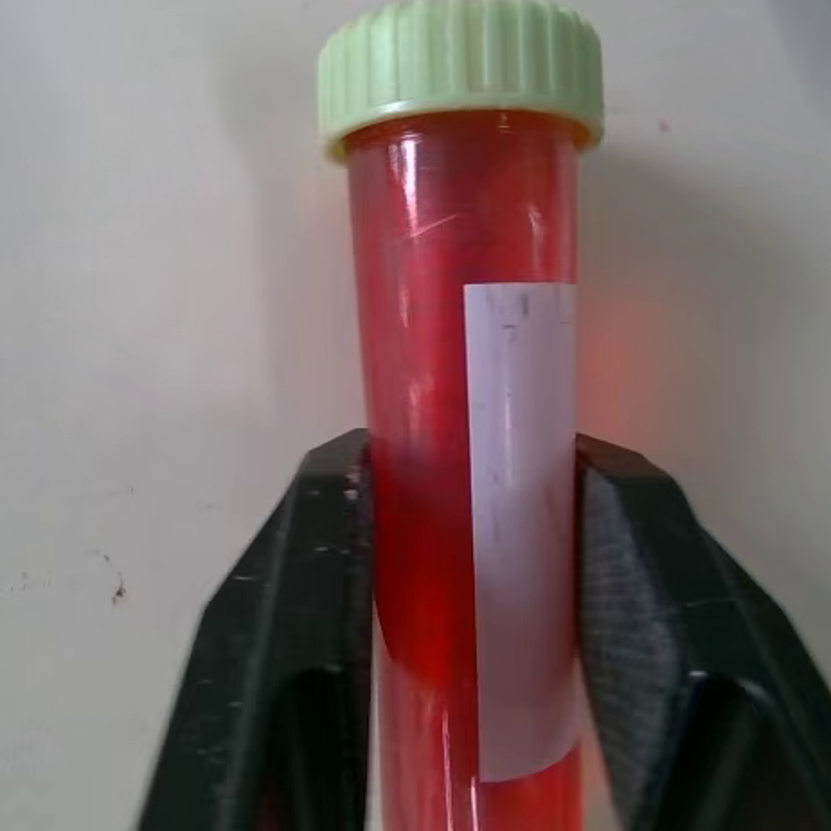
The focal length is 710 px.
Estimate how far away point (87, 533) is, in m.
0.100
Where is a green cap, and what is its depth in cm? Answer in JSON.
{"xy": [448, 53], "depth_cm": 7.5}
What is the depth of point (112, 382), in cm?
9.9
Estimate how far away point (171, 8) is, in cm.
9.8
